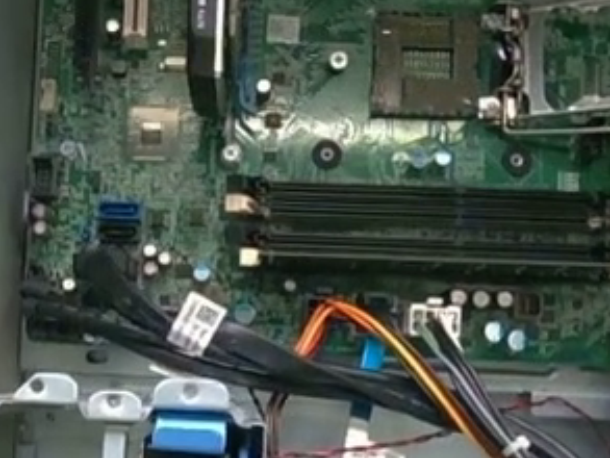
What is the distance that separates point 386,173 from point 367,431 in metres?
0.104

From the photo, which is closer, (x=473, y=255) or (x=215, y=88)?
(x=215, y=88)

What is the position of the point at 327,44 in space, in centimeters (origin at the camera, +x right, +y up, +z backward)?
(0.8, 7.3, -35.1)

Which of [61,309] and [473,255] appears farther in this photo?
[473,255]

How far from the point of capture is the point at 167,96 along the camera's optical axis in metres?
0.342

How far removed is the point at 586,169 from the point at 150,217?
0.569ft

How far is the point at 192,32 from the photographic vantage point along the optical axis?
276 millimetres

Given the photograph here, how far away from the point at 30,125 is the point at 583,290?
0.232m

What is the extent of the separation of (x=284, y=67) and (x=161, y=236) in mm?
85

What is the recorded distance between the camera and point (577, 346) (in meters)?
0.341

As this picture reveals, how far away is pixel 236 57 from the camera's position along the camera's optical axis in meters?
0.319

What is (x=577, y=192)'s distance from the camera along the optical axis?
1.122 ft

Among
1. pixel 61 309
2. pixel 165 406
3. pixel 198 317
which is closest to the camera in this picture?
pixel 165 406

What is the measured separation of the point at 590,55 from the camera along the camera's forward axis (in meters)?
0.358

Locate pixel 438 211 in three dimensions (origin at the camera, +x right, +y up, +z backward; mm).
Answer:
(50, 6, -335)

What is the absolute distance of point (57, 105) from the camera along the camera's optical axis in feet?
1.104

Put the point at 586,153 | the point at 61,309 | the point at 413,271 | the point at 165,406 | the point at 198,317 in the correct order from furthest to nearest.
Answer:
the point at 586,153, the point at 413,271, the point at 61,309, the point at 198,317, the point at 165,406

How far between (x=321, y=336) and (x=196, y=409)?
0.381 feet

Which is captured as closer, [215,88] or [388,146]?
[215,88]

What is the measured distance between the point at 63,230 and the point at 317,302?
0.107 meters

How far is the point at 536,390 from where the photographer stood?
0.343 metres

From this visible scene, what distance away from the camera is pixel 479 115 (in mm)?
350

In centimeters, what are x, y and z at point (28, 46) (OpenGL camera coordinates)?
(-11.2, 7.4, -33.3)
